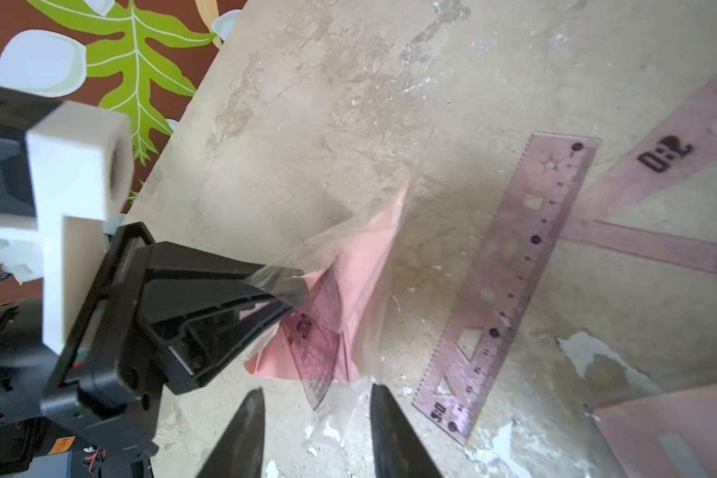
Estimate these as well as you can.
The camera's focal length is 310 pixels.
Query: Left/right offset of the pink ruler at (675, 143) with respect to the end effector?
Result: 16.1 centimeters right
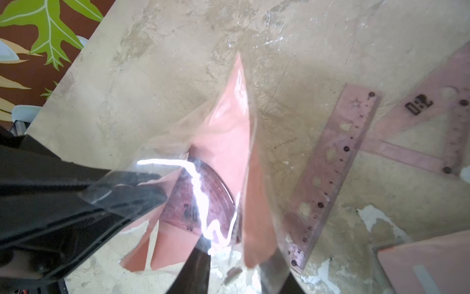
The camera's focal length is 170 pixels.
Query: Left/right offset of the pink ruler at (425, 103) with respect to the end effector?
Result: 15.0 centimeters right
